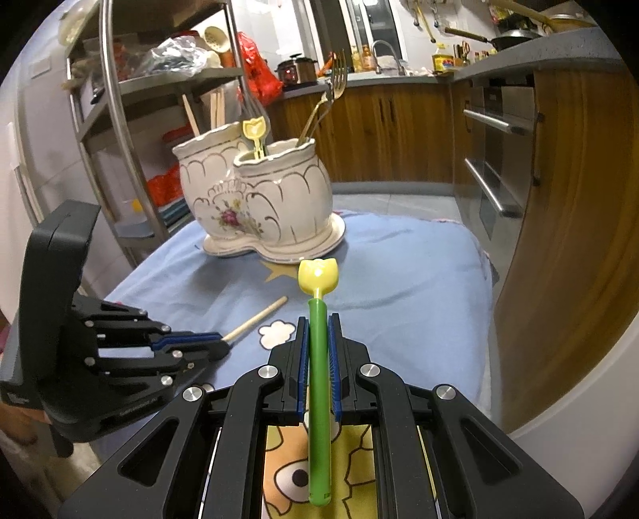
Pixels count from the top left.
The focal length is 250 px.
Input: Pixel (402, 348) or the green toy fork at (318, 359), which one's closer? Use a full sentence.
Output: Out of the green toy fork at (318, 359) and pixel (402, 348), closest to the camera is the green toy fork at (318, 359).
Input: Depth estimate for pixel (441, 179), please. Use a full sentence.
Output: Relative to the camera, pixel (441, 179) sits at a depth of 53.5 inches.
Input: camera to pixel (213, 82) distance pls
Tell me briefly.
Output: Looking through the camera, pixel (213, 82) is about 26.0 inches away.
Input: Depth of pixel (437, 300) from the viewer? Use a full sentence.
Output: Judging by eye, pixel (437, 300) is 7.2 inches from the camera.
